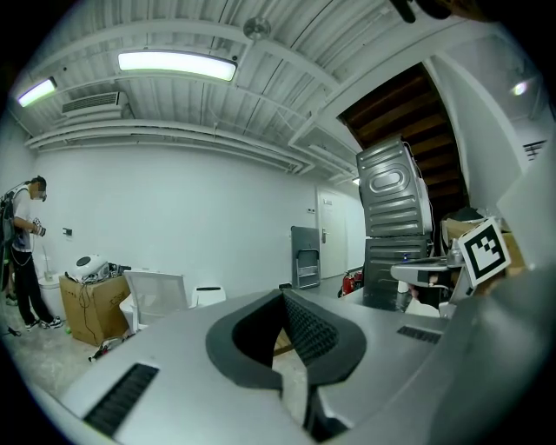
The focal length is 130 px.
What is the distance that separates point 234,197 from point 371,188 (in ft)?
5.94

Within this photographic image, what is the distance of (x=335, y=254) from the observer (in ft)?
9.70

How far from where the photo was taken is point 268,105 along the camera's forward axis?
1.45m

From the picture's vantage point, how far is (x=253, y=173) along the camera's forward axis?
2199mm

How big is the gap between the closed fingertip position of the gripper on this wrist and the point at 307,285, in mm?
2360

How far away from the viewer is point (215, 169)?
1876mm

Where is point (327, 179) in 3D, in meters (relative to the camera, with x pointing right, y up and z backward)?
(1.186, 1.119, -3.131)

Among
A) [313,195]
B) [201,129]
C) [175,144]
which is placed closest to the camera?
[201,129]

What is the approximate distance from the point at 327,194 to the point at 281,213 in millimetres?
1442

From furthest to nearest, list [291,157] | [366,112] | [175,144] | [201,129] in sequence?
[291,157]
[175,144]
[201,129]
[366,112]

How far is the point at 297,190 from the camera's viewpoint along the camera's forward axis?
2.64m

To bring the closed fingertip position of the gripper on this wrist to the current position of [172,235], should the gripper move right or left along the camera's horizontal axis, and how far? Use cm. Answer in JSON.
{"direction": "left", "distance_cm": 145.1}

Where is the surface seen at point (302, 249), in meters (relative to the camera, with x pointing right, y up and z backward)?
(0.394, -0.443, -2.248)

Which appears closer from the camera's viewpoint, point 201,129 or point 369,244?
point 369,244

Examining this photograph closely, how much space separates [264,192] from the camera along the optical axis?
225.9cm

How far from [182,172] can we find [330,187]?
3183 mm

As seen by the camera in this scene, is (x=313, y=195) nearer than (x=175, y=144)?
No

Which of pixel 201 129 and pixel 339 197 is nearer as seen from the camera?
pixel 201 129

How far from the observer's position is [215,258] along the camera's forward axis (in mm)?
1721

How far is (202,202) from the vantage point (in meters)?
1.74

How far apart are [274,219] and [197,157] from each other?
1641mm

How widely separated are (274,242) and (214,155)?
178.8cm

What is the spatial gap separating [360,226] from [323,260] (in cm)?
189.4

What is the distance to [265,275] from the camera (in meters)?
2.06

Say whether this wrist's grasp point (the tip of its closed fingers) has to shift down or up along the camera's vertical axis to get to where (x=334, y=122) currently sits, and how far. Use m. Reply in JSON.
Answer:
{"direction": "up", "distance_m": 1.393}

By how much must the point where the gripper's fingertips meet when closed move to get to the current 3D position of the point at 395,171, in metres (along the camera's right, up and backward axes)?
(0.930, 0.477, -0.714)

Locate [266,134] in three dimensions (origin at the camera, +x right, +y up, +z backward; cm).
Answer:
(-23.8, 153.8, -200.1)
